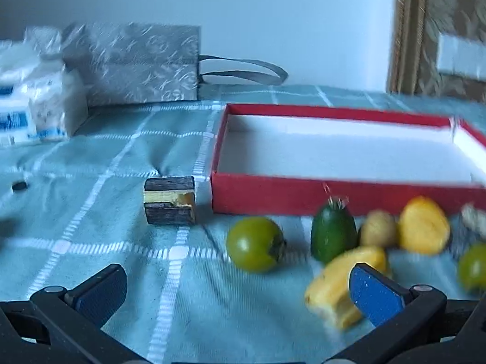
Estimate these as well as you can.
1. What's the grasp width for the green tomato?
3.4 cm
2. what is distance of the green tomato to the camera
19.4 cm
